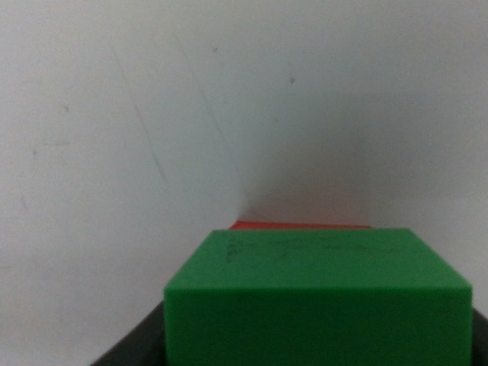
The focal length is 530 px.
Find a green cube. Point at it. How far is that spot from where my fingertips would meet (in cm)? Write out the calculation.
Where the fingertips would meet: at (311, 338), depth ≈ 11.9 cm
Green cube: at (319, 316), depth ≈ 9.7 cm
Ahead = object depth - fingertip depth = 9.7 - 11.9 = -2.2 cm
Right of the fingertips ≈ 0.0 cm
Down from the fingertips ≈ -1.0 cm
Distance = √(ahead² + right² + down²) = √((-2.2)² + 0.0² + (-1.0)²) = 2.4 cm
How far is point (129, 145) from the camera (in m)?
0.193
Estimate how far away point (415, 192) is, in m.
0.195
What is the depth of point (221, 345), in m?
0.096
